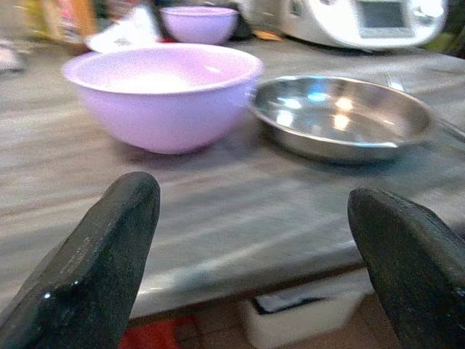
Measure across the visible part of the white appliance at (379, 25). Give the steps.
Physical span ≈ 31.5 cm
Opposite edges: (280, 25), (443, 25)
Span in pixels = 443 − 280 = 163 px
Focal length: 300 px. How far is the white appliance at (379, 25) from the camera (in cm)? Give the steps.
Depth = focal length × physical span / span in pixels = 300 × 31.5 / 163 = 58.0 cm
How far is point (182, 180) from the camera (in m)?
0.208
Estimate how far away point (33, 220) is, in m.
0.173
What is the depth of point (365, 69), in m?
0.463
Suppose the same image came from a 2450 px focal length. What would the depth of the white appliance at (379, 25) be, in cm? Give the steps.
Depth = focal length × physical span / span in pixels = 2450 × 31.5 / 163 = 473.5 cm
